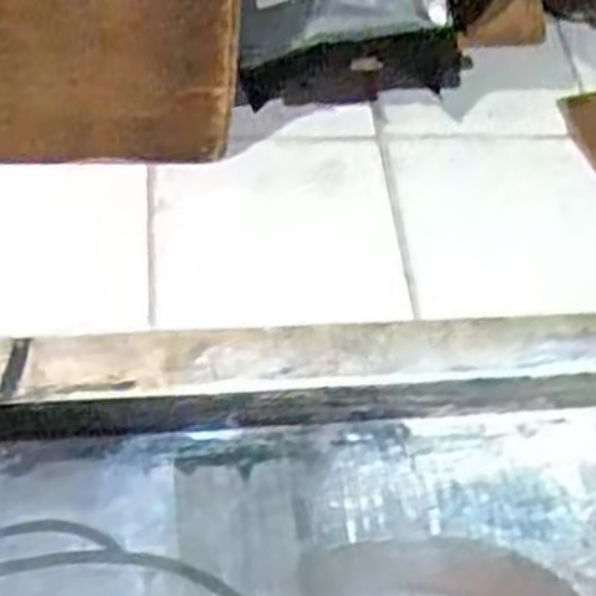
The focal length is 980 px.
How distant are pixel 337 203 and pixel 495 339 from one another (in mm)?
1144

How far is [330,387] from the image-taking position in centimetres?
49.3

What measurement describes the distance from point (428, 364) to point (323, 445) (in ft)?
0.227

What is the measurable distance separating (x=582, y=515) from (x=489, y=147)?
1.205m

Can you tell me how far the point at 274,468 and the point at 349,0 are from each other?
4.057ft

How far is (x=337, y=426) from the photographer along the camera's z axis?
0.517 metres

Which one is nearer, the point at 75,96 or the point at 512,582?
the point at 512,582

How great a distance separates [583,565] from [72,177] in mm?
1323

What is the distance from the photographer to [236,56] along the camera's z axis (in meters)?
1.469

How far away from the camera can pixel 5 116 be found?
161.2 cm

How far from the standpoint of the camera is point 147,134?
5.345 feet

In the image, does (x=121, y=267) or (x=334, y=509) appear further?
(x=121, y=267)

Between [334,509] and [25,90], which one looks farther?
[25,90]

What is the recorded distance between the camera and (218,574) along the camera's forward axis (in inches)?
18.49

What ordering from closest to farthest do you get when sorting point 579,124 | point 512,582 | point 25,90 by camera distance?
point 512,582, point 25,90, point 579,124

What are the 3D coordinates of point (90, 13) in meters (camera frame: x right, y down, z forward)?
(-0.312, -0.428, 1.468)

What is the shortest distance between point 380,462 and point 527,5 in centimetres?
134.7

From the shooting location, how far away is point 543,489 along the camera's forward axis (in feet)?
1.665

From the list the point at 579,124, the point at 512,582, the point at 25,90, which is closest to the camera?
the point at 512,582

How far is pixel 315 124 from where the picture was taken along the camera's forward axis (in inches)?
66.61

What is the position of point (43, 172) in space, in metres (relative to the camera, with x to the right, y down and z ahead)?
(-0.432, -0.212, 1.655)

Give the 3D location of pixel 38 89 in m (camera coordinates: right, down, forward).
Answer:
(-0.419, -0.338, 1.575)

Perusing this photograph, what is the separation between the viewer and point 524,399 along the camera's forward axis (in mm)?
521
